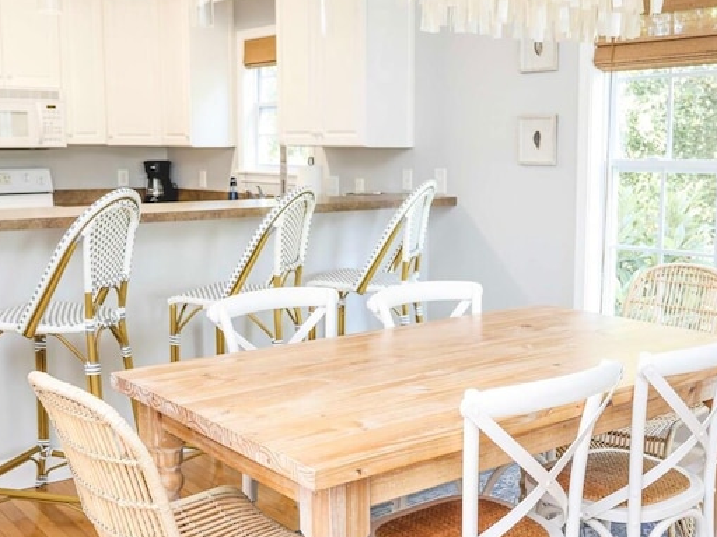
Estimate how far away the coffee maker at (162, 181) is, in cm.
673.4
